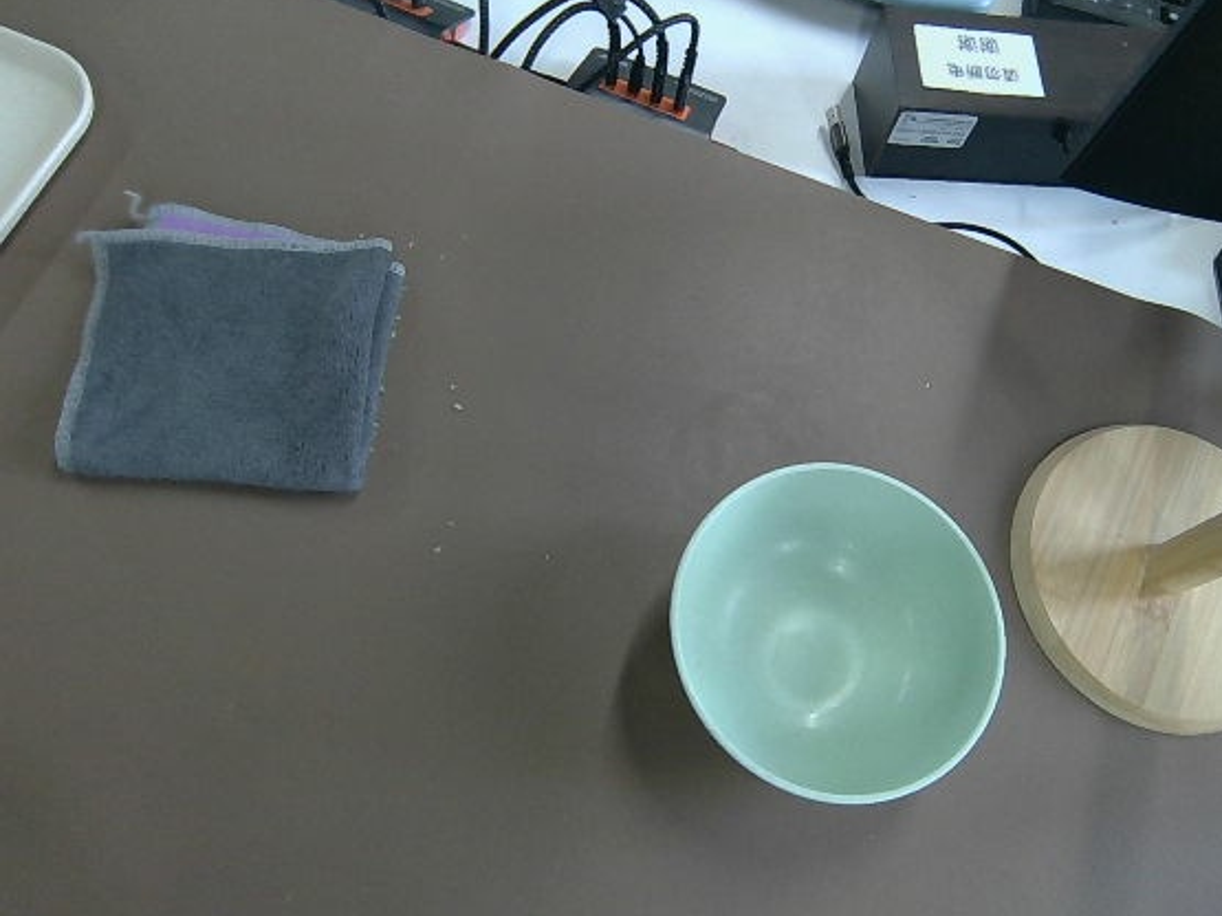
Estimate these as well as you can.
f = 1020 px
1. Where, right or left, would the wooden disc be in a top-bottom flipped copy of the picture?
Right
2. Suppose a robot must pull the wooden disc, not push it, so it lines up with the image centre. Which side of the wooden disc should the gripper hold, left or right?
Left
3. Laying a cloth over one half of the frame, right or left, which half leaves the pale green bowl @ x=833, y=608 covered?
Right
